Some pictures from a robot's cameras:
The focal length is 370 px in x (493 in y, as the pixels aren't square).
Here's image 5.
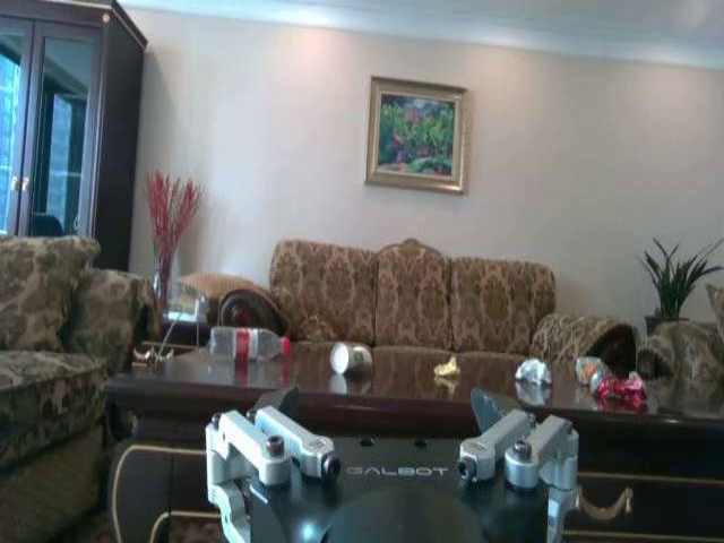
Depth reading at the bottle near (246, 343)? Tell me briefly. Depth: 3.2 ft.
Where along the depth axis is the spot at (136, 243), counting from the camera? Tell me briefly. Approximately 9.2 ft.
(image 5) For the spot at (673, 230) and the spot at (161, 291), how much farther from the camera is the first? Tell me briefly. Roughly 1.4 ft farther from the camera.
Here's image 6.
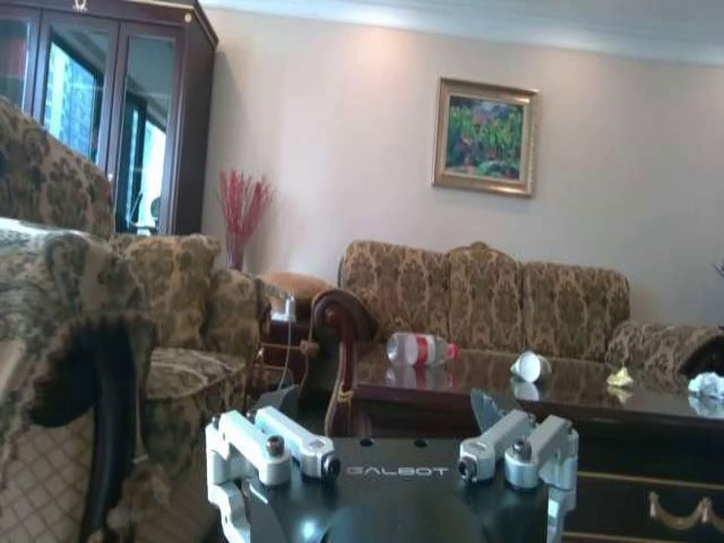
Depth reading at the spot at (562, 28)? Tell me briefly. It's roughly 9.8 ft from the lens.
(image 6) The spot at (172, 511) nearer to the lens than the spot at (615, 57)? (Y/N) Y
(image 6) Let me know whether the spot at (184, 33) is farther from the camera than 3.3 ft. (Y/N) Y
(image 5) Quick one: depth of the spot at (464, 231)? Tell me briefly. Around 9.6 ft.
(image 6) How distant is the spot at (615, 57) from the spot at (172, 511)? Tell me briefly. Looks like 12.2 ft.
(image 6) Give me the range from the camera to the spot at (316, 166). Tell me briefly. Approximately 9.5 ft.
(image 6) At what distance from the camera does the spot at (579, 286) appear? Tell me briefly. That's 8.4 ft.
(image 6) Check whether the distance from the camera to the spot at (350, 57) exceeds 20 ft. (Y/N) N
